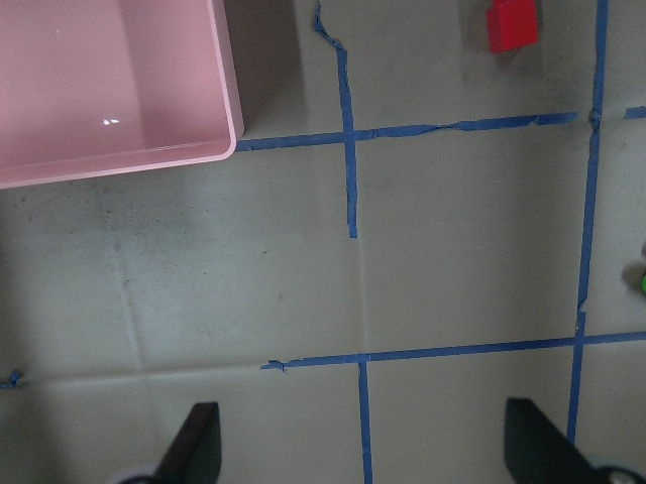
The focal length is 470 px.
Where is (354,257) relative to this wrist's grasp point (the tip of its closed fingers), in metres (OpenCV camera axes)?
(0.019, -0.041, 0.328)

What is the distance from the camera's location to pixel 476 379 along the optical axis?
528 millimetres

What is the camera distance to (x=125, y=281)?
19.45 inches

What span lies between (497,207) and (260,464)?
39.9 centimetres

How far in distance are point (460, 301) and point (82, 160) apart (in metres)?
0.41

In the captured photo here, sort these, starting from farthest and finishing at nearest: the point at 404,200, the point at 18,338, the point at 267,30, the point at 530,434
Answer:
the point at 18,338 > the point at 404,200 > the point at 267,30 > the point at 530,434

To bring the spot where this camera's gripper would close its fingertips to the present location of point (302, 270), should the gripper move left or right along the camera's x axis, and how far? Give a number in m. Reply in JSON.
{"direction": "left", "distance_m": 0.036}

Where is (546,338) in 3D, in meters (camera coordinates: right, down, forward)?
(0.243, 0.106, 0.514)

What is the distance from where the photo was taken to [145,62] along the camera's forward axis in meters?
0.43

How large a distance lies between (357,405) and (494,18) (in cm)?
41.8

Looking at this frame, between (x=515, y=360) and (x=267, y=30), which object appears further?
(x=515, y=360)

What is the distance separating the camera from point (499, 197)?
1.545 ft

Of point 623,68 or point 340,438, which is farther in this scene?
point 340,438

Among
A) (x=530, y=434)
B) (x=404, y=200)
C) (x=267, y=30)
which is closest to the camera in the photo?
(x=530, y=434)

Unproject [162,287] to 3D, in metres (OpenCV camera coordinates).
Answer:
(-0.172, 0.048, 0.496)

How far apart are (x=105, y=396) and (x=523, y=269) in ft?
1.58

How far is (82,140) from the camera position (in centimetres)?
45.1

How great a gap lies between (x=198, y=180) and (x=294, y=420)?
29.2 cm

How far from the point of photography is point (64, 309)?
0.50 metres

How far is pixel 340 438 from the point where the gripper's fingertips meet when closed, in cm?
42.5

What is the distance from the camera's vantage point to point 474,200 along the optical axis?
47.2 cm

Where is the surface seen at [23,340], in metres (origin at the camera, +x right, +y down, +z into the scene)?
(-0.330, 0.108, 0.512)

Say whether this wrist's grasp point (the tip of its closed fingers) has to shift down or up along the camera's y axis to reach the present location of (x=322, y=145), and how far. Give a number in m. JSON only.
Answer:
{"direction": "up", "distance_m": 0.151}

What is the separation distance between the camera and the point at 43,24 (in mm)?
422

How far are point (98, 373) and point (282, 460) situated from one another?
0.23 meters

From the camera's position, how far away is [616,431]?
54.8 centimetres

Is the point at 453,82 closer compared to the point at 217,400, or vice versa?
the point at 453,82
